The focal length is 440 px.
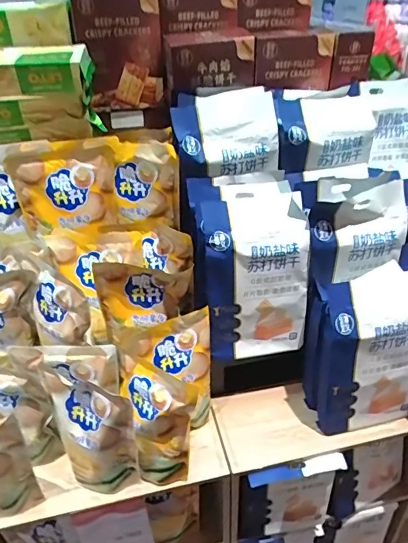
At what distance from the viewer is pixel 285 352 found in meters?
0.979

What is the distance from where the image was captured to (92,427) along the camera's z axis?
785 millimetres

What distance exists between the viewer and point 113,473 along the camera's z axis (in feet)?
2.717

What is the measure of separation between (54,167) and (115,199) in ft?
0.457

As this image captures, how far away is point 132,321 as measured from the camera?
2.910 feet

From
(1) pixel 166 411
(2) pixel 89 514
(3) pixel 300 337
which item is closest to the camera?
(1) pixel 166 411

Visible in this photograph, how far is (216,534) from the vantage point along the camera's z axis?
103.3 cm

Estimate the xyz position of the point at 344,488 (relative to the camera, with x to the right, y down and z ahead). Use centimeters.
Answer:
(34.0, 52.6, 105.8)

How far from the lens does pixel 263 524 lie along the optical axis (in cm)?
103.6

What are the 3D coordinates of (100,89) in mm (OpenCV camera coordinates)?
(-257, -452, 1083)

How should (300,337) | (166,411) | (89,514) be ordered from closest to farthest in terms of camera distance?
(166,411) < (89,514) < (300,337)

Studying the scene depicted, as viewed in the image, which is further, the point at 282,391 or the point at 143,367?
the point at 282,391

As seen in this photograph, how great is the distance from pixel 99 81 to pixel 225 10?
0.366 m

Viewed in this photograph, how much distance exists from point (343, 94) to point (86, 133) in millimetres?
601

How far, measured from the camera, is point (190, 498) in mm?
978

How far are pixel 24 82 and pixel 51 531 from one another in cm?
91.2

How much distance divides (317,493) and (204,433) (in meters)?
0.315

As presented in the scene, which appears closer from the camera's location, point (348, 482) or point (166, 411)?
point (166, 411)

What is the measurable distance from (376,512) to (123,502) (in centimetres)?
68.4

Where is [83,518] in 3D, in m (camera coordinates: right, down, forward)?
(-0.234, 0.481, 0.851)

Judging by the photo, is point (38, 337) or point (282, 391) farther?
point (282, 391)

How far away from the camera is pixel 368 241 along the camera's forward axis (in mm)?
886

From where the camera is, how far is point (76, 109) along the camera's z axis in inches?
36.55
